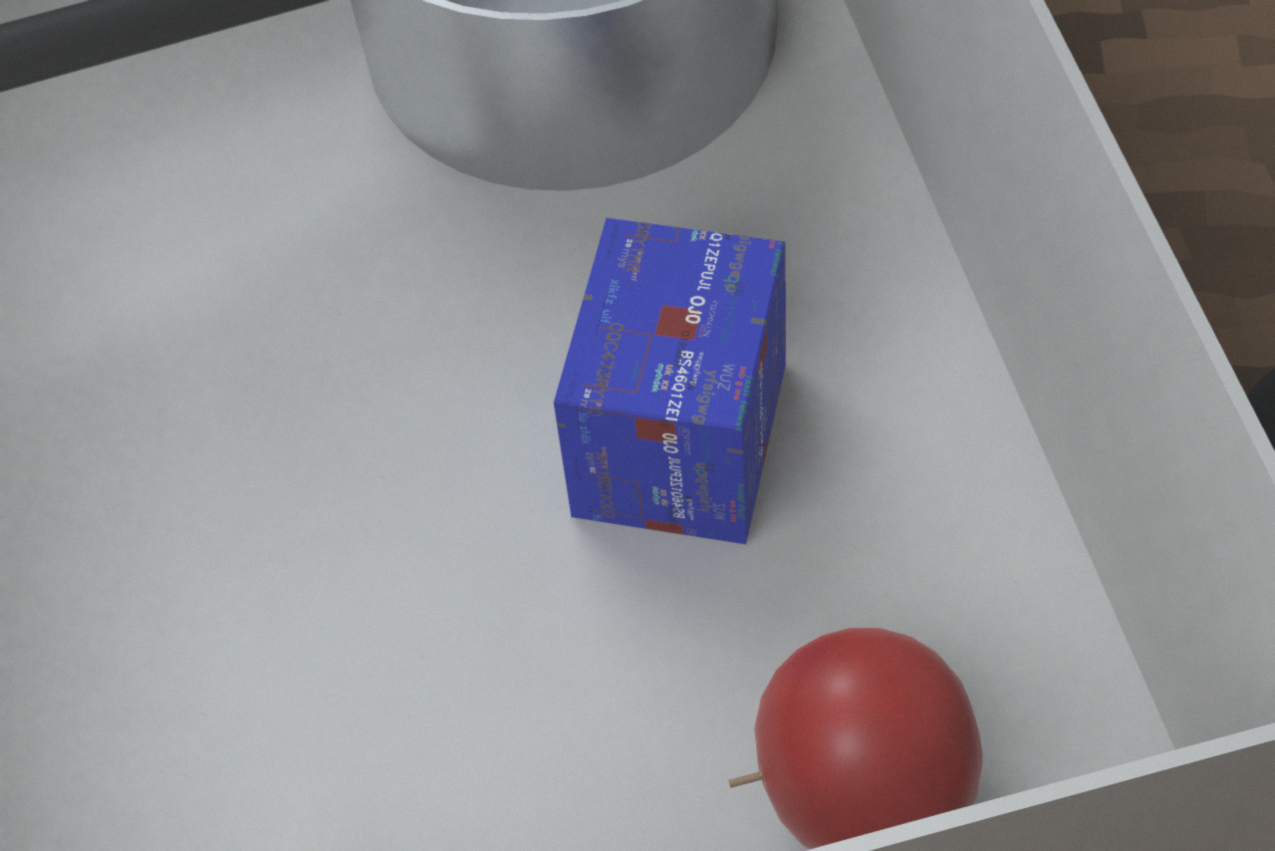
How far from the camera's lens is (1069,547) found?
77.2 centimetres

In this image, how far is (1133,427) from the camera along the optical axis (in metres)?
0.689

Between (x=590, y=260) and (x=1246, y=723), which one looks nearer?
(x=1246, y=723)

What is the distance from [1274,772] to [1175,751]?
0.112 feet

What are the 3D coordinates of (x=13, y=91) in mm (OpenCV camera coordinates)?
(-250, -134, 917)

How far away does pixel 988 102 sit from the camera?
754 millimetres

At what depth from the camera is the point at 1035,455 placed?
2.602 ft

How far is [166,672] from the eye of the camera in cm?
76.5

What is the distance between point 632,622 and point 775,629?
0.157 feet

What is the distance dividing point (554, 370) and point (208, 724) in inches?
6.99

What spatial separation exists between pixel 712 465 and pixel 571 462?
4.9cm

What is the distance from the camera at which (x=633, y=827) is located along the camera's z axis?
724 millimetres

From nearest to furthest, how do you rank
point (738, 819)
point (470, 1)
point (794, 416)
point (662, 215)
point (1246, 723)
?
point (1246, 723), point (738, 819), point (794, 416), point (662, 215), point (470, 1)

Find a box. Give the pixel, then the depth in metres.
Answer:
(673, 380), 0.732 metres

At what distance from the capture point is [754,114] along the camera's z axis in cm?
88.8

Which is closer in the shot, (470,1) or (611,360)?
(611,360)

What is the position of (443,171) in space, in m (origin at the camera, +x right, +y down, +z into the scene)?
(-0.075, -0.098, 0.881)

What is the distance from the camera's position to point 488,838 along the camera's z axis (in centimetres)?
72.5
